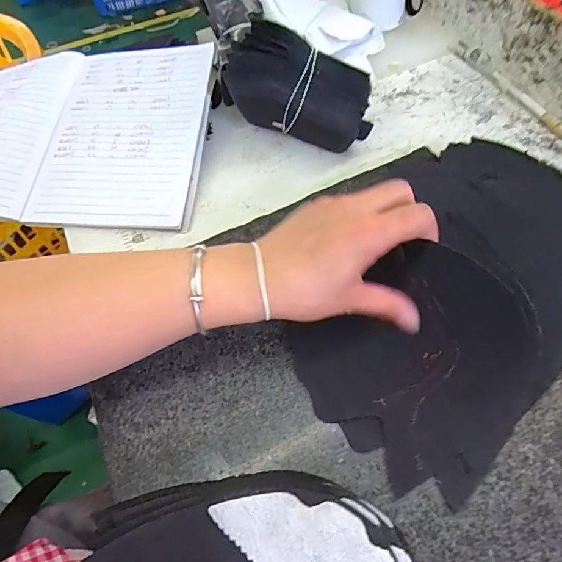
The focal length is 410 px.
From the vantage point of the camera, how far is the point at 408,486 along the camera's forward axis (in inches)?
10.58

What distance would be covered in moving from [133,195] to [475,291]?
1.097ft

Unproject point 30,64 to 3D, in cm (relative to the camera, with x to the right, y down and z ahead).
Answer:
(-31.7, -27.3, 51.9)

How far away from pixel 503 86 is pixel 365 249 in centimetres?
38.8

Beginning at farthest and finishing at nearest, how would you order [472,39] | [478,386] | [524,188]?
[472,39]
[524,188]
[478,386]

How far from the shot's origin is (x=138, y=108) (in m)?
0.469

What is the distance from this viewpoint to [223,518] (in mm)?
235

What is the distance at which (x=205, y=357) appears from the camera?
0.325 metres

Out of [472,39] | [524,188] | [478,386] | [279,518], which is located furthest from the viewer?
[472,39]

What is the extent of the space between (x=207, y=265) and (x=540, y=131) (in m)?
0.421

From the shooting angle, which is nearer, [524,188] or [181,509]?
[181,509]

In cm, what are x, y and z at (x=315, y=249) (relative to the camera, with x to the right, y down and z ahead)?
(2.2, -2.0, 25.9)

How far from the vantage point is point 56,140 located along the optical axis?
1.496 feet

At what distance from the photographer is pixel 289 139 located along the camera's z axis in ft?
1.533

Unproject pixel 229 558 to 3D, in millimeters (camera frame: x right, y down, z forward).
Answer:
(-28, 151, 227)

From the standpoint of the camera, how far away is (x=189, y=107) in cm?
45.6

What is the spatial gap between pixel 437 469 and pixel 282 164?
0.332 m

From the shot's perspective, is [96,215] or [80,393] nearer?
[96,215]

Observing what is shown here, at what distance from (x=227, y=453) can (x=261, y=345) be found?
81mm

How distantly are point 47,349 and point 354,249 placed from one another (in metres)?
0.196

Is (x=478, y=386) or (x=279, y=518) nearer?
(x=279, y=518)

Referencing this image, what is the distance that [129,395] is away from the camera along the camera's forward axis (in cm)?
31.2

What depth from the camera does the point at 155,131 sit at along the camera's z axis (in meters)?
0.458
